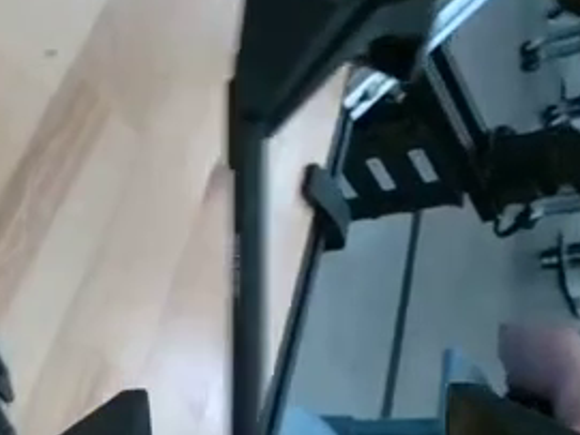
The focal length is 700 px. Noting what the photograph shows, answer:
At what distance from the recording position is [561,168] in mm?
644

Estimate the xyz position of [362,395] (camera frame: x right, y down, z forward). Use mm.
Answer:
(218, 542, 2095)

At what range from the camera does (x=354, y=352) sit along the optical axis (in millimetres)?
2092

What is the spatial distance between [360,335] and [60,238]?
76.65 inches

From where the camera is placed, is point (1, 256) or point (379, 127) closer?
point (1, 256)

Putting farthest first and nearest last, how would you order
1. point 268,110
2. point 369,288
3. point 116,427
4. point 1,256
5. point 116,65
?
point 369,288
point 116,65
point 1,256
point 268,110
point 116,427

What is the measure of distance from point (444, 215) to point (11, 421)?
278.9 cm

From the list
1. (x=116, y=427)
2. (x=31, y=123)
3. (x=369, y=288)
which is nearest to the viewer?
(x=116, y=427)

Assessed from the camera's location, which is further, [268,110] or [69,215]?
[69,215]

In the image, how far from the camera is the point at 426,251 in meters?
2.70

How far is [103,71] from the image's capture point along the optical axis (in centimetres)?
29.8

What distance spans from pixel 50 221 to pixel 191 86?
120 mm

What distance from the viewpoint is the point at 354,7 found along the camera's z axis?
19.7cm

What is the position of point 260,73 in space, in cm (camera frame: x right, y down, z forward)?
(-0.9, -3.9, 19.3)

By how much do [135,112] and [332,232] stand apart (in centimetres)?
17.6

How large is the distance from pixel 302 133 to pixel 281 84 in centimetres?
24.5

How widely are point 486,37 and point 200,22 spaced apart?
3.52 meters

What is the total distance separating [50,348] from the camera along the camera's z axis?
0.25 metres

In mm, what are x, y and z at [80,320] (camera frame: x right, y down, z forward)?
(-82, 40, 262)

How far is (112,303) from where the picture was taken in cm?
27.8

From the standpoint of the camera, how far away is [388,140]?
0.64 meters

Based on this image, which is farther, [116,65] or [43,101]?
[116,65]

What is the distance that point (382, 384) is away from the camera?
7.235ft
